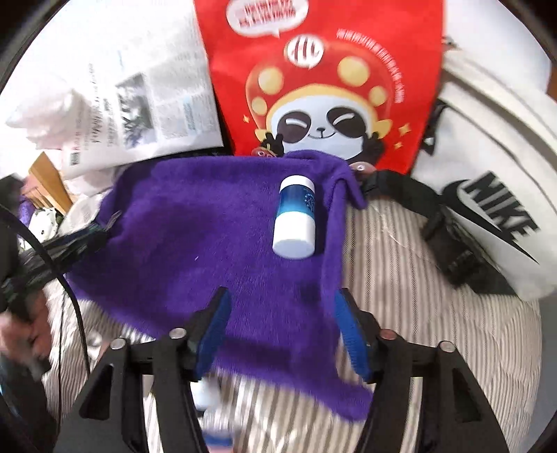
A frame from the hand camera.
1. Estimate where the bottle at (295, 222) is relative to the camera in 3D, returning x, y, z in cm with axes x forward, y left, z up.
(17.6, -1.0, 1.2)
